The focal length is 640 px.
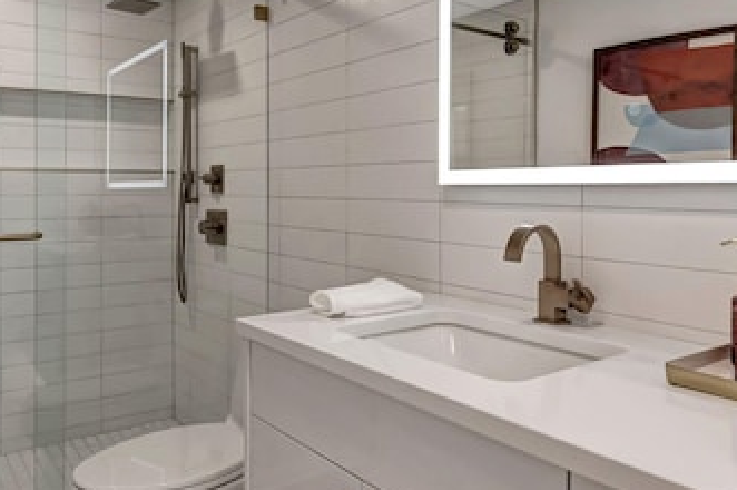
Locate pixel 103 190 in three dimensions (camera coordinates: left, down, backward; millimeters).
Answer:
(994, -208, -2329)

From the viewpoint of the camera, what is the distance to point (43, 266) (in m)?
2.30

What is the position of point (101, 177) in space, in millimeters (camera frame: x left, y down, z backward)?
(997, -256, -2313)

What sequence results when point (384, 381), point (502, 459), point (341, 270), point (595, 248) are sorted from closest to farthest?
point (502, 459), point (384, 381), point (595, 248), point (341, 270)

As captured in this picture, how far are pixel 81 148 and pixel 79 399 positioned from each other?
91 centimetres

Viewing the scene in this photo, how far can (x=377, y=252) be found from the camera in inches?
76.8

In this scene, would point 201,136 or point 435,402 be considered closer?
point 435,402

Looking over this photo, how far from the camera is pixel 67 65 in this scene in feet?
7.24

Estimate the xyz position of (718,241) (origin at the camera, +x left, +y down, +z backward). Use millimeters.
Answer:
(-634, -10, -1187)

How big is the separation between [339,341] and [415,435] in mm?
290

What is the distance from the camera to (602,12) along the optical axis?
53.2 inches

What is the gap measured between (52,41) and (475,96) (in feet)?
5.12

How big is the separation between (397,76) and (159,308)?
1381 mm

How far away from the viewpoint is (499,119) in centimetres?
155

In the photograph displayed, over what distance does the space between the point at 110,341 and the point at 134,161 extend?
0.69 metres

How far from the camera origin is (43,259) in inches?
90.5

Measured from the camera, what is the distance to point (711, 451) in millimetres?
746

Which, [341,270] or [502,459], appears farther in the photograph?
[341,270]

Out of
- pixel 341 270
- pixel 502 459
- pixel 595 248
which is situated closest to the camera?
pixel 502 459

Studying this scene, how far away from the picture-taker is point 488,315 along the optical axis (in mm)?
1466

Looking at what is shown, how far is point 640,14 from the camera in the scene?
4.22 ft

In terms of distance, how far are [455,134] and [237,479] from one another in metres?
1.10

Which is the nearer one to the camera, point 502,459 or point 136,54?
point 502,459
